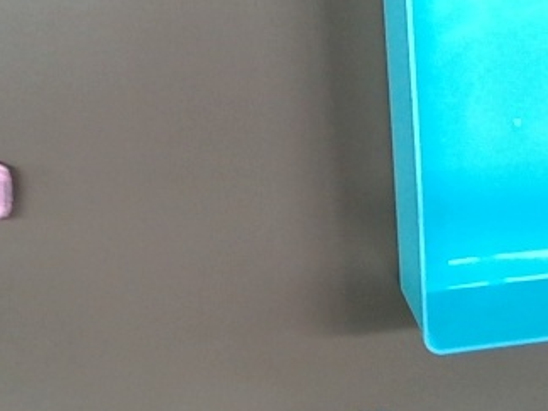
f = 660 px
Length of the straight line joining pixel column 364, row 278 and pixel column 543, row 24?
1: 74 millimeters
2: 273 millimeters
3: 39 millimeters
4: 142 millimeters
2
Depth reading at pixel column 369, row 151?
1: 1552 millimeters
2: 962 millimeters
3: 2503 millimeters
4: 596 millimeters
4
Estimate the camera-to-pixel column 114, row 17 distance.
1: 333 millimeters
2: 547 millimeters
2
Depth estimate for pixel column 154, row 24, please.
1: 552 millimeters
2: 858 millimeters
1
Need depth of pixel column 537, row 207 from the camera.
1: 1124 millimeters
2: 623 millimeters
2
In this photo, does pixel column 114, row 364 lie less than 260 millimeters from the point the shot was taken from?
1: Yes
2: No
2
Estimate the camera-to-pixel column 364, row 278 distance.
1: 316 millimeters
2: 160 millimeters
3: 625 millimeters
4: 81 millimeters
3
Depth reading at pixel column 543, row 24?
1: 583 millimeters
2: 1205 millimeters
1
